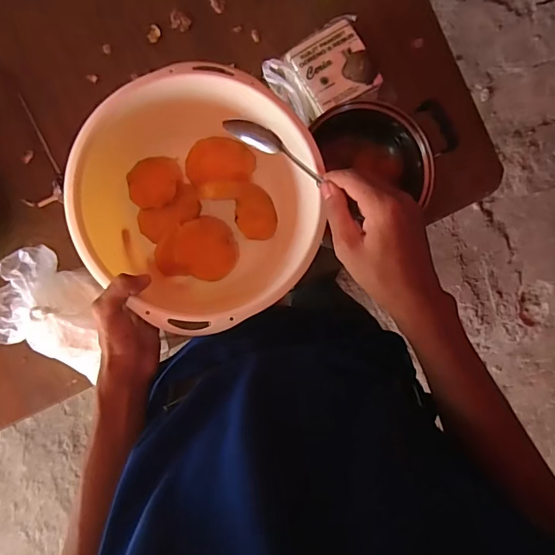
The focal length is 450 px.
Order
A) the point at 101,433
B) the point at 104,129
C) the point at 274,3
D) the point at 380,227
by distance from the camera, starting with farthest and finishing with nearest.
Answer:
the point at 274,3
the point at 104,129
the point at 101,433
the point at 380,227

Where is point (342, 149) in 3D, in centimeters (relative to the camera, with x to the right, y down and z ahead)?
(9.1, -17.9, 63.0)

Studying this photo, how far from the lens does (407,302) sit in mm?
353

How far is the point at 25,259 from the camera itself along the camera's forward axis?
50.8 centimetres

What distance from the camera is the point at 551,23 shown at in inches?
58.95

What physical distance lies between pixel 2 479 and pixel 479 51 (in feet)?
6.503

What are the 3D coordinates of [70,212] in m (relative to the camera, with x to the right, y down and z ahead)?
(-0.192, -0.061, 0.417)

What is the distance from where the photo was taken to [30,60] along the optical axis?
2.095ft

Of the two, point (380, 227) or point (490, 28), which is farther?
point (490, 28)

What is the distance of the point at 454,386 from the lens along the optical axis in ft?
1.144

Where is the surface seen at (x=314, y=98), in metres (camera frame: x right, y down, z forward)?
(0.052, -0.252, 0.636)

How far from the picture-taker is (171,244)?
1.628 feet

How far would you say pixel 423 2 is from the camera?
0.682m

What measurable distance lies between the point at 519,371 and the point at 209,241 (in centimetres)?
129.1

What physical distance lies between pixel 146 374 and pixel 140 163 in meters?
0.240

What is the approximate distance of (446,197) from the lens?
2.349ft

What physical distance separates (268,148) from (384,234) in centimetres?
14.4

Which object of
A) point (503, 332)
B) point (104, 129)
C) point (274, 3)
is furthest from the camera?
point (503, 332)

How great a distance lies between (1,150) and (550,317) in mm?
1569

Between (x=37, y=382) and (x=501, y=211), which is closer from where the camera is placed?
(x=37, y=382)

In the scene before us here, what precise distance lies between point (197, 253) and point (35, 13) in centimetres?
44.8

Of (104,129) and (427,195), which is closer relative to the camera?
(104,129)

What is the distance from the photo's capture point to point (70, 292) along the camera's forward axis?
21.71 inches
